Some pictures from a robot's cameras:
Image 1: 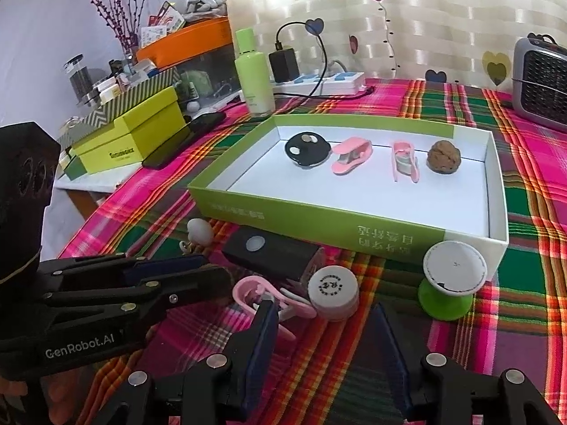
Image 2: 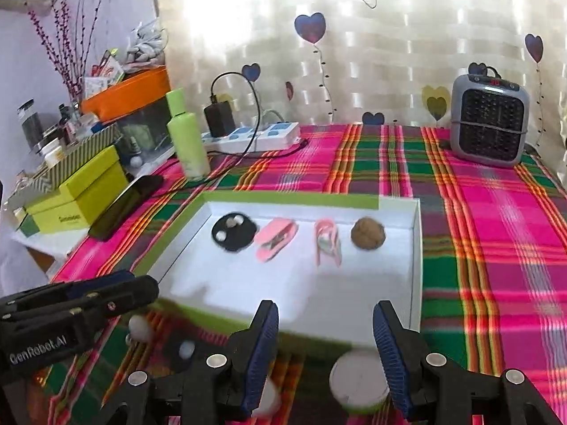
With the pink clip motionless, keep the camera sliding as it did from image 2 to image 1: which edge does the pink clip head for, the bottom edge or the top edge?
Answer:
the top edge
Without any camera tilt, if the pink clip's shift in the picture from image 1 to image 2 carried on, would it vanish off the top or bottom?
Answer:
bottom
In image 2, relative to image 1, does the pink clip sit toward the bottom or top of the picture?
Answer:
bottom
